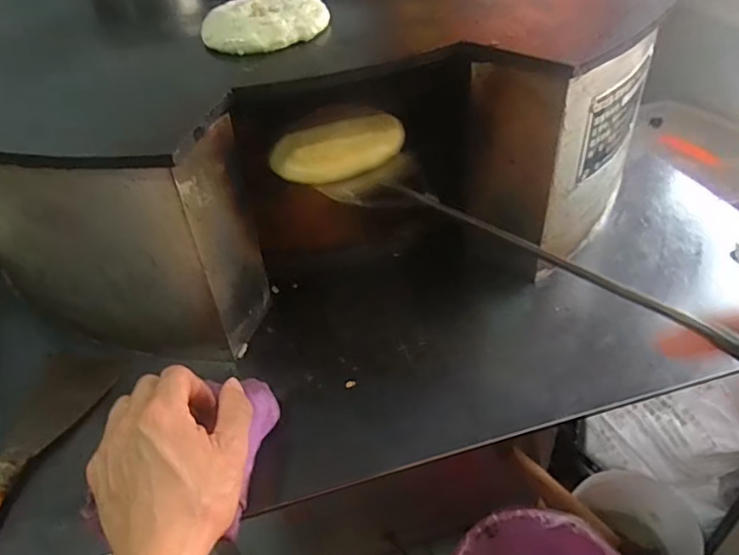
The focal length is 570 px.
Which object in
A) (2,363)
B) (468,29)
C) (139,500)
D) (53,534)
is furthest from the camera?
(468,29)

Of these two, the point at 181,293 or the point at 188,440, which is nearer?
the point at 188,440

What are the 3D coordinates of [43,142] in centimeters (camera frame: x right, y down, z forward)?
(-37.1, -15.3, 62.6)

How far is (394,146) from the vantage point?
43.0 centimetres

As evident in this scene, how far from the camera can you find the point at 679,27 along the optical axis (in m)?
1.257

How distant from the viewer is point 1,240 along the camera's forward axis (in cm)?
49.3

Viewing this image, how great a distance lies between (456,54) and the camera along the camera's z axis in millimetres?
439

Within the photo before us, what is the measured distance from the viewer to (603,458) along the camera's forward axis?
1074 millimetres

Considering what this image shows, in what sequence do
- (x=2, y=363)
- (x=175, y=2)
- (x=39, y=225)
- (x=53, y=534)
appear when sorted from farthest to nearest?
(x=175, y=2) > (x=2, y=363) > (x=39, y=225) > (x=53, y=534)

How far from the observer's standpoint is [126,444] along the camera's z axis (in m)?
0.345

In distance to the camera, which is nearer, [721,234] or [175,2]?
[721,234]

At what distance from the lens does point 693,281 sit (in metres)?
0.513

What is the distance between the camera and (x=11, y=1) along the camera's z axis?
0.663m

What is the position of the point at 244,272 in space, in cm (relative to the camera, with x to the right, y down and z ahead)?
(-10.4, -0.4, 46.3)

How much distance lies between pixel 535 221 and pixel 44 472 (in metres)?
0.430

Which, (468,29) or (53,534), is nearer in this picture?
(53,534)

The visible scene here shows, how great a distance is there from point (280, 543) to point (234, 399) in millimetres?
657

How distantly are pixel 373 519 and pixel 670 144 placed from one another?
0.876 m

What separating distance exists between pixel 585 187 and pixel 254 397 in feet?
1.059

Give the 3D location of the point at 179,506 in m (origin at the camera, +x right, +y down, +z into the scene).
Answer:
(-0.112, 0.135, 0.327)

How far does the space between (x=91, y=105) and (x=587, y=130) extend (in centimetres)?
55.8

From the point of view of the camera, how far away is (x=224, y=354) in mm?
476

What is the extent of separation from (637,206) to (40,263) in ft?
1.867
